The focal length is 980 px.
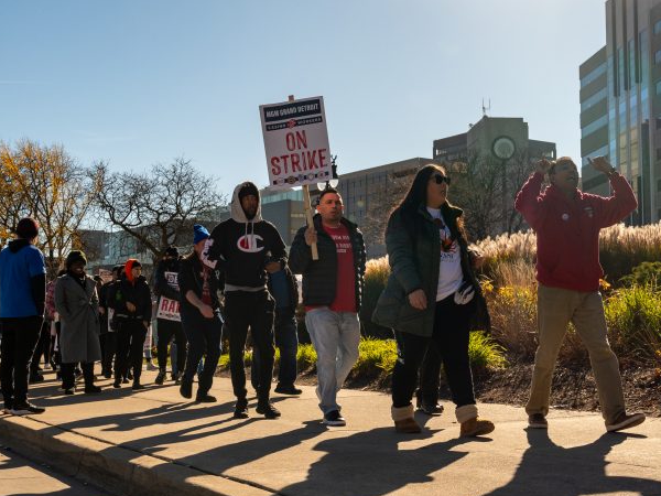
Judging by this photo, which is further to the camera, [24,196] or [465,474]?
[24,196]

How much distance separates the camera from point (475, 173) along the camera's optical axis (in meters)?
42.9

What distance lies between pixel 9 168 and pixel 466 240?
40.8 meters

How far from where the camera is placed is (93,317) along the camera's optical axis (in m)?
12.5

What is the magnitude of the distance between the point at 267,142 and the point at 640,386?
3.94 m

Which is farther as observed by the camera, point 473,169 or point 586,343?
point 473,169

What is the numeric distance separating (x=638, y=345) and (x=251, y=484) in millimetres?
5256

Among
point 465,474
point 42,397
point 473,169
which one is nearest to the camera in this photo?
point 465,474

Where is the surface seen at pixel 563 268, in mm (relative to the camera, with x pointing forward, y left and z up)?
(6787, -1601, -141)

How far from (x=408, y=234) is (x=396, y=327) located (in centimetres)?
65

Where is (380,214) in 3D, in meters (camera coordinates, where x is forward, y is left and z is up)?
(68.63, -3.48, 2.33)

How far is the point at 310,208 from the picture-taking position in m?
8.02

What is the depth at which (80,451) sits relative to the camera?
665 cm

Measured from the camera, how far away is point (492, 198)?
4222cm

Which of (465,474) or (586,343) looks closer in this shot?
(465,474)

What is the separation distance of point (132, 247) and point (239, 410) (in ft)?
218

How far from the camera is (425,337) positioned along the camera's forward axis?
22.1 ft

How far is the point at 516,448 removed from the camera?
20.3ft

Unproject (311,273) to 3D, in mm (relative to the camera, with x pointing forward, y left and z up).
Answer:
(7891, 155, -208)

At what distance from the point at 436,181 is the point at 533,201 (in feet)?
2.26

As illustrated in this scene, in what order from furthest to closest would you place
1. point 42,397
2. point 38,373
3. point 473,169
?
point 473,169 > point 38,373 > point 42,397

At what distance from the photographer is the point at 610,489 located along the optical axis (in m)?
4.68

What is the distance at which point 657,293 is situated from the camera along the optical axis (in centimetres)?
996
